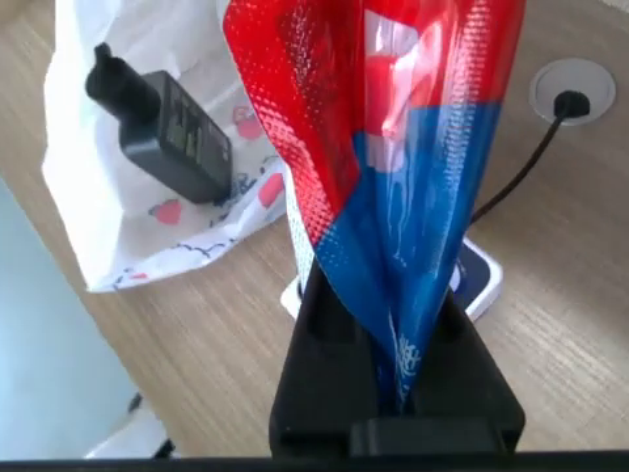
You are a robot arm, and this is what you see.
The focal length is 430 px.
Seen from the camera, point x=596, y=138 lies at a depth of 30 centimetres.
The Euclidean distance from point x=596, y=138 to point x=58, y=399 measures 139 centimetres.
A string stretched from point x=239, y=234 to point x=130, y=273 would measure 8 centimetres.
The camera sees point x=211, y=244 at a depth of 31 centimetres.
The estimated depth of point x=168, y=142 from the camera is 29 centimetres.
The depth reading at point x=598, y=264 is 28 centimetres.
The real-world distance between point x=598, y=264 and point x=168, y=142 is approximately 30 centimetres.
